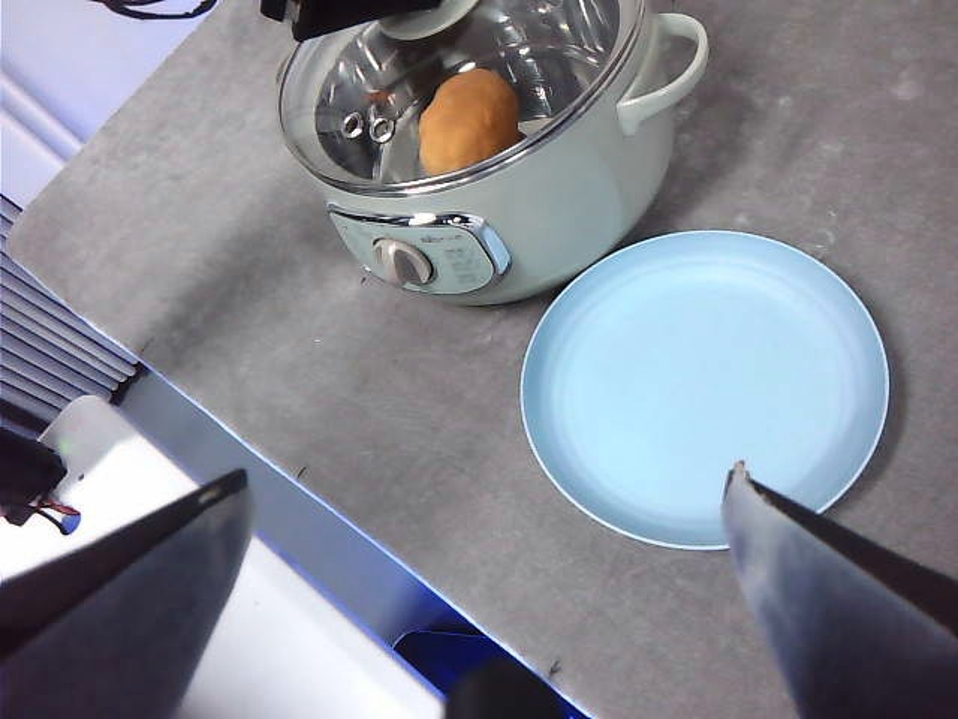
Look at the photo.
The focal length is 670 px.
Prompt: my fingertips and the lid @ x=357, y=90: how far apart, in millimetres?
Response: around 426 mm

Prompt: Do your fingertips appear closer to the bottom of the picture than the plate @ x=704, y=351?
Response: yes

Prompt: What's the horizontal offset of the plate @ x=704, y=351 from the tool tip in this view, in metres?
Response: right by 0.130 m

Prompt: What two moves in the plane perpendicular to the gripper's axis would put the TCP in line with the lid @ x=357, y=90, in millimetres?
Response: left by 95 mm, up by 75 mm

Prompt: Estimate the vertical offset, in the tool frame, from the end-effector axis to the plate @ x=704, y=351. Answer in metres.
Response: down by 0.073 m

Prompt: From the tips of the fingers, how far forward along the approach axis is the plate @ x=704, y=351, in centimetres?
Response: around 26.8 cm

